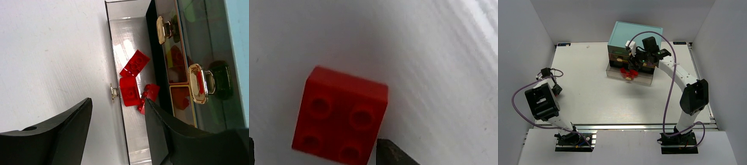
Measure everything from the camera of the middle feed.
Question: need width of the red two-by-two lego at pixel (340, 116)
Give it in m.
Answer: 0.031 m

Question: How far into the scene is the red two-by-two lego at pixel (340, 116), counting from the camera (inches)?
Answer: 5.0 in

